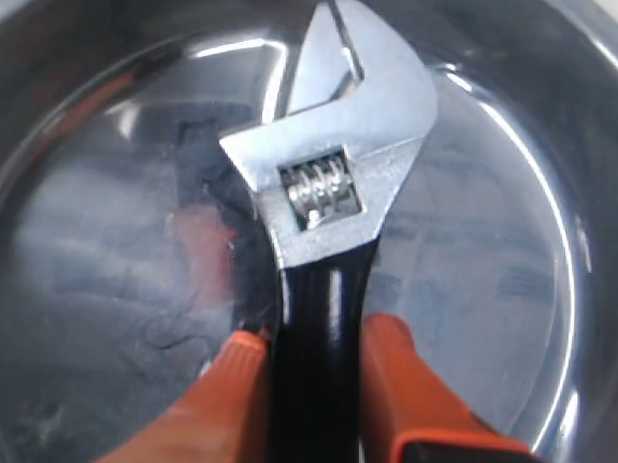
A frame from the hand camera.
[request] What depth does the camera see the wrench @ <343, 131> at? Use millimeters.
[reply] 110 mm.
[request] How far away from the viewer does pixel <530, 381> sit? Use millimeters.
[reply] 184 mm.
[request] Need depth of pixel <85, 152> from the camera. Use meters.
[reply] 0.150 m.
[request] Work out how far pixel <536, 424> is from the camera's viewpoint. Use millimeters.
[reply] 183 mm.
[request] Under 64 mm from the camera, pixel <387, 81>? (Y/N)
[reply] N.
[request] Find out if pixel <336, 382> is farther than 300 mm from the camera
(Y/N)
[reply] N.
